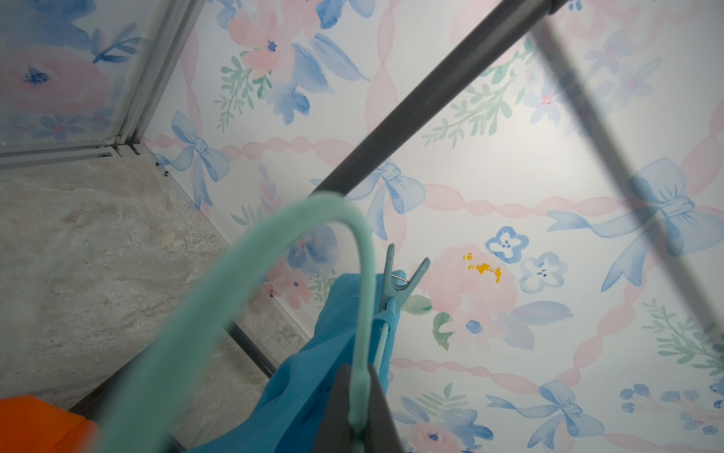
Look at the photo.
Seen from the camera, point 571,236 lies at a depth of 0.395m.
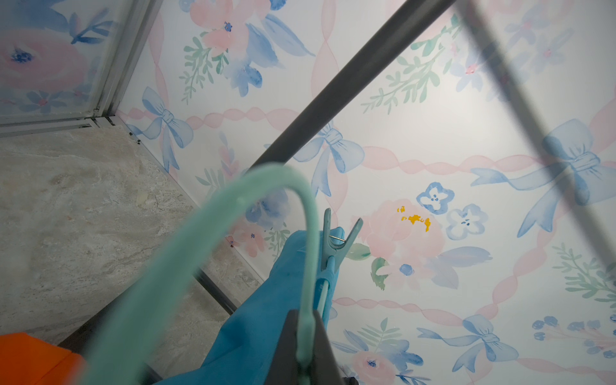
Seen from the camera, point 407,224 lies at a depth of 0.450m.
